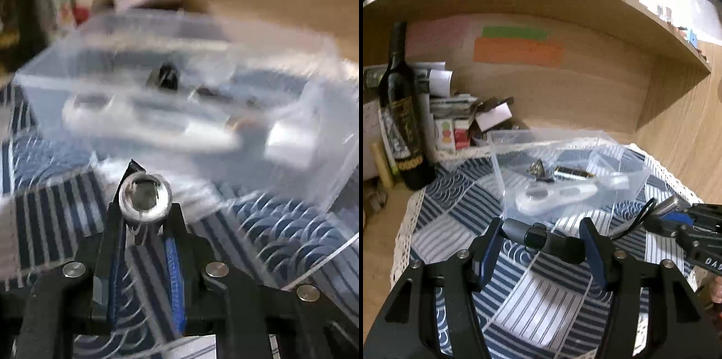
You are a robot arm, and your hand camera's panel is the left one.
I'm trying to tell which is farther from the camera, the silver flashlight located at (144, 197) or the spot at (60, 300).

the silver flashlight located at (144, 197)

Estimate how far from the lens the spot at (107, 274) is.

81 millimeters

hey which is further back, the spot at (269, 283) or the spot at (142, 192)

the spot at (269, 283)

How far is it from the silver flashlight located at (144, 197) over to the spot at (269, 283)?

108 millimeters

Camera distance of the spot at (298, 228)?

197 millimeters

